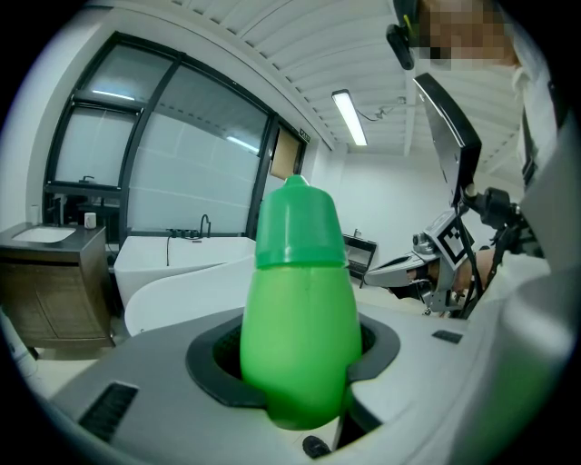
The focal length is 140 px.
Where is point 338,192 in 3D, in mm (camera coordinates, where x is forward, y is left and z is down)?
(2842, -1026, -815)

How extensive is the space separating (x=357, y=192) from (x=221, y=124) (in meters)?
2.618

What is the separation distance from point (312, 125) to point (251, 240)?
215.5cm

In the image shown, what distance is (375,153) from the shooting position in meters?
2.373

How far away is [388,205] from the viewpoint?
227.6 centimetres

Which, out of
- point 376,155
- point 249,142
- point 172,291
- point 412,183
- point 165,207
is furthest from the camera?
point 376,155

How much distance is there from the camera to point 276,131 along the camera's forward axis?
188.8cm

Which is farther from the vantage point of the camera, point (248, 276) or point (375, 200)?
point (375, 200)

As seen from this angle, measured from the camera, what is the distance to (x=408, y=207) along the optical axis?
2.046 m

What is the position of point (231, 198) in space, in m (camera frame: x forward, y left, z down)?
(1.719, 0.788, -0.426)

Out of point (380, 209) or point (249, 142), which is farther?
point (380, 209)

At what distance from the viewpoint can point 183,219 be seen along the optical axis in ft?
4.242

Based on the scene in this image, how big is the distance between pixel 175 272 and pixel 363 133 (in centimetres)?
258.1

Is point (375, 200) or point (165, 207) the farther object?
point (375, 200)

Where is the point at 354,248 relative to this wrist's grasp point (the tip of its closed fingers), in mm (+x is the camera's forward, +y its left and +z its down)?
(2455, -1251, 306)

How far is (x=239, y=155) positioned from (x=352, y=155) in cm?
239.2

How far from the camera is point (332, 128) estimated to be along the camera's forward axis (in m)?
2.235

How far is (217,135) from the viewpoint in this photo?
133.6 centimetres

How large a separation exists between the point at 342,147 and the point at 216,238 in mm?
3036

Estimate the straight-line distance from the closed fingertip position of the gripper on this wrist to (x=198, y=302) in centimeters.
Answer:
99.2

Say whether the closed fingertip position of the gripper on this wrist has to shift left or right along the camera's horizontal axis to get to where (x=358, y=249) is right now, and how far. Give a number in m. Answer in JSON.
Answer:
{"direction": "right", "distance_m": 1.313}

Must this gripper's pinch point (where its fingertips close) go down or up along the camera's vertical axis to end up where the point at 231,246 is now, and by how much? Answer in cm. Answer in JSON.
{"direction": "down", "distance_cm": 15.5}

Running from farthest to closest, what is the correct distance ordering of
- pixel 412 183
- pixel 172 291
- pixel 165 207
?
1. pixel 412 183
2. pixel 165 207
3. pixel 172 291

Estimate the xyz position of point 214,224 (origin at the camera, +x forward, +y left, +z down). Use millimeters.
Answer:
(1612, 972, -71)

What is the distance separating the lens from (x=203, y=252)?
4.526 ft

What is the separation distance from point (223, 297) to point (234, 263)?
10.82 inches

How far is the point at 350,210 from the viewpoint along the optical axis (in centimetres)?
269.5
